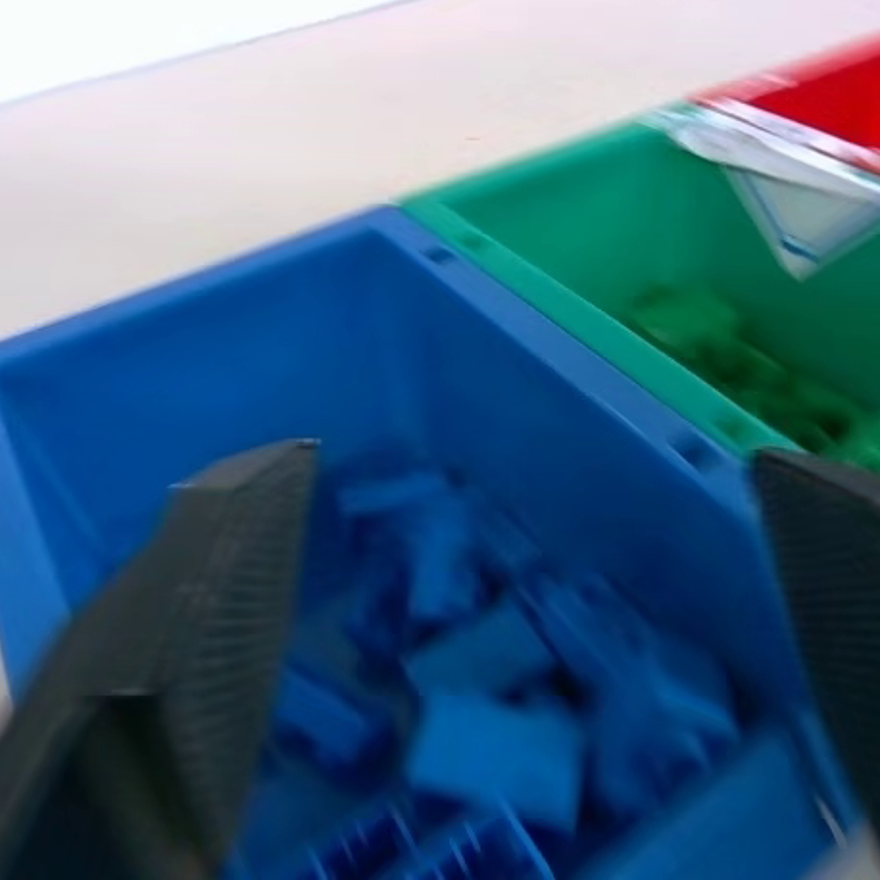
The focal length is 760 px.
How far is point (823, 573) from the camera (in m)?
0.082
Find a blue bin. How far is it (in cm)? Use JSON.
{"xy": [354, 337], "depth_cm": 21.3}
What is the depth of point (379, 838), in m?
0.138
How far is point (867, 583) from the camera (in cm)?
7.3
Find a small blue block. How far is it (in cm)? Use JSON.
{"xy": [483, 754], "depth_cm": 15.1}
